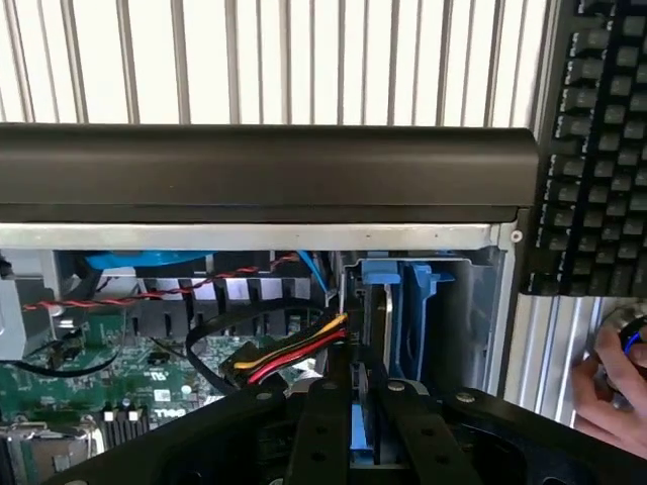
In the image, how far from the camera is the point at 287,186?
15.4cm

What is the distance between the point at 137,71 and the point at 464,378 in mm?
316

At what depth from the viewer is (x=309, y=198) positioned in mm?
155

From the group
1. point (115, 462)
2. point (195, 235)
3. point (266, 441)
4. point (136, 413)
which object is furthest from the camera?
point (136, 413)

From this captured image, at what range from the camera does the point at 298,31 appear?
0.998ft

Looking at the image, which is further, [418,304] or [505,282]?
[418,304]

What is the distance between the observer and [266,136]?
0.155m

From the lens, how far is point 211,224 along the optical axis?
159mm

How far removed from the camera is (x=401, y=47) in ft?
1.014

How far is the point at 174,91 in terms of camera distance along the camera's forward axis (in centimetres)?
30.8

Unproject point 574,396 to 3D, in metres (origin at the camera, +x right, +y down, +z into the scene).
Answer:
(0.230, 0.137, 0.360)

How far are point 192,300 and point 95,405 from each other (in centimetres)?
19.0

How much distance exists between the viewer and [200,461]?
84 mm

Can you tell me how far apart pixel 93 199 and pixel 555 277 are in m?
0.325

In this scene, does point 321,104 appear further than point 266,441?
Yes

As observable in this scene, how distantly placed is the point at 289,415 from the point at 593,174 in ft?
0.986

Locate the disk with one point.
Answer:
(357, 438)

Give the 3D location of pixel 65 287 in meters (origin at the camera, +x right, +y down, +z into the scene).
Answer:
(-0.114, 0.018, 0.174)
